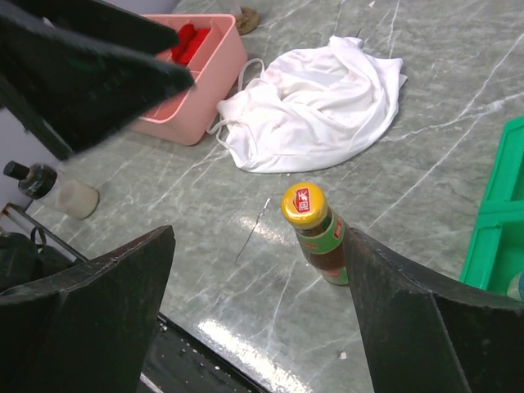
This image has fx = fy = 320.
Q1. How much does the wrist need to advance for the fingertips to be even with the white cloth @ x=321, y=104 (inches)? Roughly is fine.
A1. 13in

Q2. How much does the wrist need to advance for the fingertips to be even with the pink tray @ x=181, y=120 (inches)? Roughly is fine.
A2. 13in

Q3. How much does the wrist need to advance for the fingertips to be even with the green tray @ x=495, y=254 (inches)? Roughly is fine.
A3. 3in

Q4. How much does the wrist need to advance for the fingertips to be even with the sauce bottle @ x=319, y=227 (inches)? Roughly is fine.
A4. 2in

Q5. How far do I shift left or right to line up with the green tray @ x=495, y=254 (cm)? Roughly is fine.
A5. Right by 22cm

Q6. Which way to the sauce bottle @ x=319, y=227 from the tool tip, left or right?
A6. Right

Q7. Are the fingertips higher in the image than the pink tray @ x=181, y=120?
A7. No

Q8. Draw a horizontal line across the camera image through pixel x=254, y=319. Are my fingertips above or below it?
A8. Above

